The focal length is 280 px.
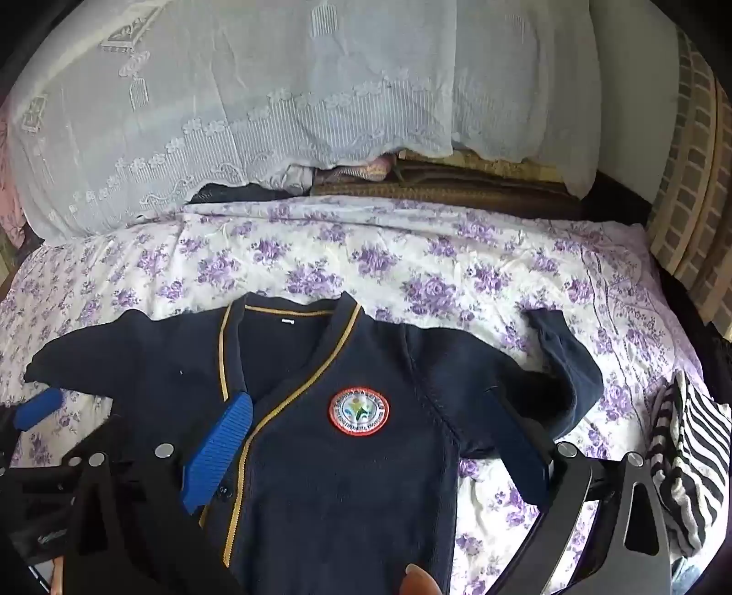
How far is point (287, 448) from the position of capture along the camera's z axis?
200 mm

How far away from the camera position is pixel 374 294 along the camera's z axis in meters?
0.36

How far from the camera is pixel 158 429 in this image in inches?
7.86

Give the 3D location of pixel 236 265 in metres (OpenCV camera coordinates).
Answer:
(-0.198, -0.068, 0.387)

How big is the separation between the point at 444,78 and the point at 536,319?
45.2 centimetres

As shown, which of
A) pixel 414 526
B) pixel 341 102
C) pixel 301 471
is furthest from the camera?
pixel 341 102

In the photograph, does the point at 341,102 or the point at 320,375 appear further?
the point at 341,102

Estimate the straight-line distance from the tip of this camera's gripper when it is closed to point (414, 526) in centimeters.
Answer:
12.7

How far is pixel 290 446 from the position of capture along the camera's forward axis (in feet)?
0.66

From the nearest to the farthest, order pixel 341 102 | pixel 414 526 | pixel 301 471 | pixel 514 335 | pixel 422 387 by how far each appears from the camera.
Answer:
pixel 414 526 → pixel 301 471 → pixel 422 387 → pixel 514 335 → pixel 341 102

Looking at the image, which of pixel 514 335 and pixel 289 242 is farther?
pixel 289 242

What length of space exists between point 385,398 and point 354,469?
7.2cm

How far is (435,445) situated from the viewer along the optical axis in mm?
204

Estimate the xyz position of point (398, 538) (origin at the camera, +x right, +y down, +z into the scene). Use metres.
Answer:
(0.021, 0.164, 0.153)

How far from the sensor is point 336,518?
164 millimetres

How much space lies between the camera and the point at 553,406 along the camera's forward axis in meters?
0.21

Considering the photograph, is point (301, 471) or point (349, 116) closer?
point (301, 471)

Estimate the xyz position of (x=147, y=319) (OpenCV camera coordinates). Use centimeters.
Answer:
(-29.9, 1.1, 29.4)

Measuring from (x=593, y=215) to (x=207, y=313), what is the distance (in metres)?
0.88

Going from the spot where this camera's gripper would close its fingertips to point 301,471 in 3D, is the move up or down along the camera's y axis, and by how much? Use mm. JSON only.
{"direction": "down", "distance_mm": 87}

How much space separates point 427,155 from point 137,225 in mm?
682

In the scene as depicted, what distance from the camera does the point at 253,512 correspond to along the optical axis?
16.1 cm

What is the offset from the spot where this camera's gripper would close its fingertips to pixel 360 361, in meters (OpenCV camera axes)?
(-0.009, 0.013, 0.145)

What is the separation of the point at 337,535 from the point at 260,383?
159mm

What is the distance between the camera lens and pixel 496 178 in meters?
0.54

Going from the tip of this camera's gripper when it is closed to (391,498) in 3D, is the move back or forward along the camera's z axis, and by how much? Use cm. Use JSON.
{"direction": "forward", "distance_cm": 4.6}

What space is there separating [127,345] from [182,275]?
0.508 feet
